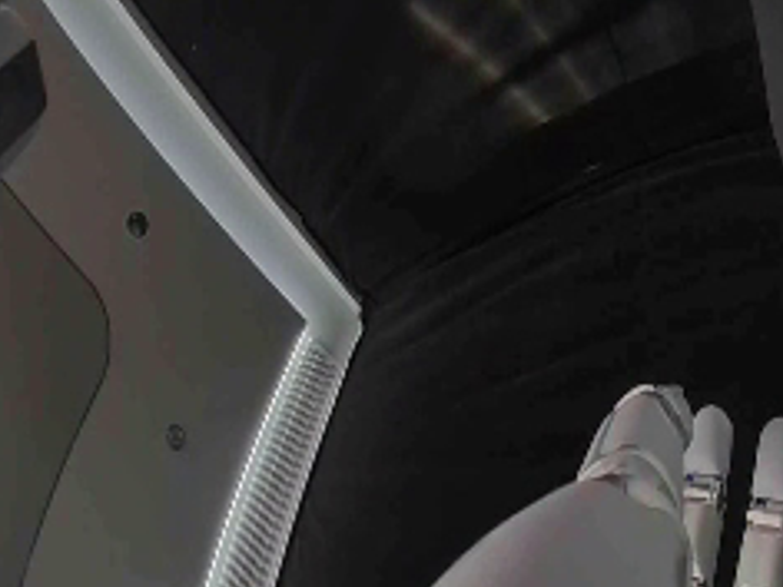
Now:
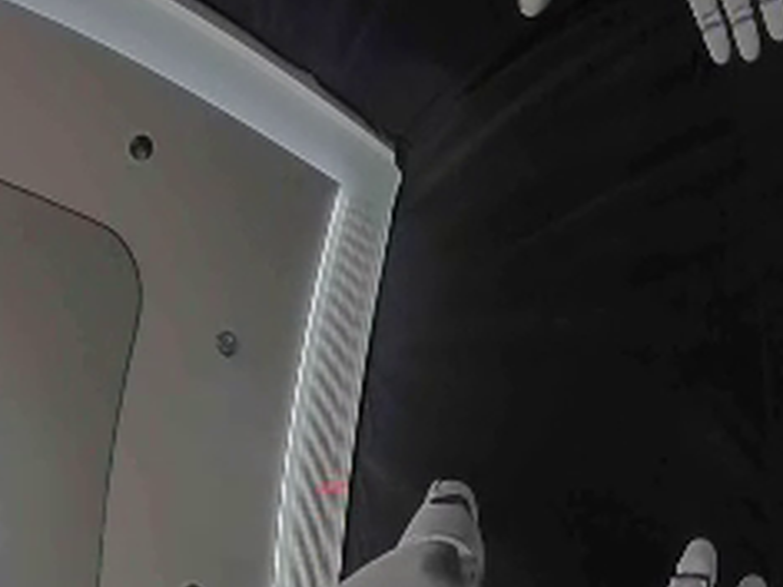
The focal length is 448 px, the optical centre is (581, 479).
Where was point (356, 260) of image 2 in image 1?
[309, 398]
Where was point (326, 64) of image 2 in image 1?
[312, 209]
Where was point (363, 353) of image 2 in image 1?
[301, 487]
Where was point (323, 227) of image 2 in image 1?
[284, 359]
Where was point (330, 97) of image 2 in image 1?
[310, 240]
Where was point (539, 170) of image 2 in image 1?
[481, 350]
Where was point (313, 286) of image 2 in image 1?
[264, 413]
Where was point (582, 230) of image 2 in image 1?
[510, 408]
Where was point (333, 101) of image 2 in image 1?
[312, 244]
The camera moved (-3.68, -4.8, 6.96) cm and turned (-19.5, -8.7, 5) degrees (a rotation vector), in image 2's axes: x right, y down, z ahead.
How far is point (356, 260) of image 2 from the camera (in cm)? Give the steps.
Same point in image 1: (309, 398)
Lens distortion: too large to triangulate
Depth by eye ≈ 127.6 cm
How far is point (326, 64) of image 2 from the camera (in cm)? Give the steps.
Same point in image 1: (312, 209)
Lens distortion: too large to triangulate
Depth by eye ≈ 99.1 cm
